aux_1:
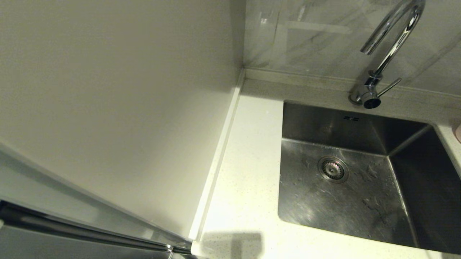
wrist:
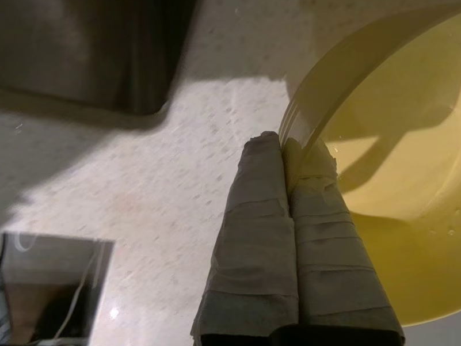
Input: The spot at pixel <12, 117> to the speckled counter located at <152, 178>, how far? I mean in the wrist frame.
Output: 78 millimeters
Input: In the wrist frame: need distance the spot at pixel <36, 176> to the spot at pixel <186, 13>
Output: 123 millimeters
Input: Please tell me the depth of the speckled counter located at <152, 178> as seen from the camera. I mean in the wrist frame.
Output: 224 millimeters
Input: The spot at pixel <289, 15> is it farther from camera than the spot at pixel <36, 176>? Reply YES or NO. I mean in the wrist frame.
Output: NO
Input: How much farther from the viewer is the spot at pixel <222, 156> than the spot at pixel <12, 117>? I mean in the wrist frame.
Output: 38 millimeters
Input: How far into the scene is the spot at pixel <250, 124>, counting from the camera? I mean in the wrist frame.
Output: 208 millimeters
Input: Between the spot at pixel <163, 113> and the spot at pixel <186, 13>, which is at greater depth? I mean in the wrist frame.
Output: the spot at pixel <163, 113>
